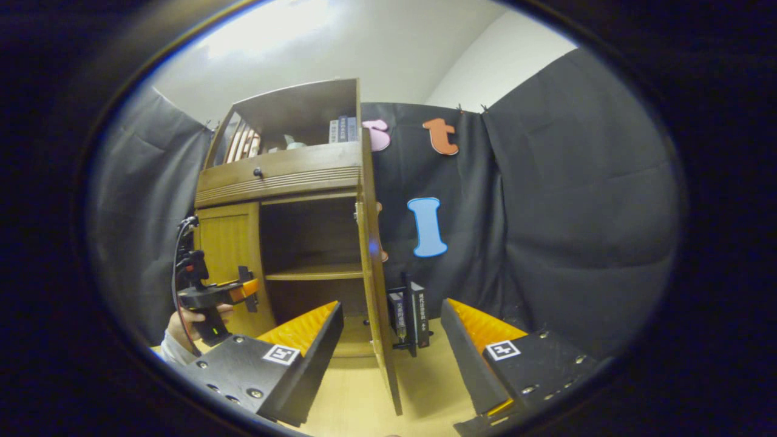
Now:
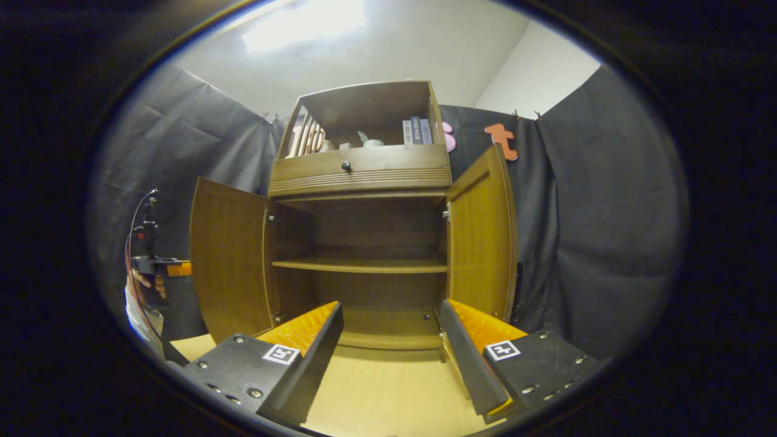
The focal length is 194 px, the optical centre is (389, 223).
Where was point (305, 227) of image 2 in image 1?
hidden
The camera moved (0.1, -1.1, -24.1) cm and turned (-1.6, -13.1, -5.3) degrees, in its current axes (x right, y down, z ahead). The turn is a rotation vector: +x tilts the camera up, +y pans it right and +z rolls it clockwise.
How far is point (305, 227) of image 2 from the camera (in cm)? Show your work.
Match in image 1: hidden, so can't triangulate
Estimated depth: about 74.2 cm
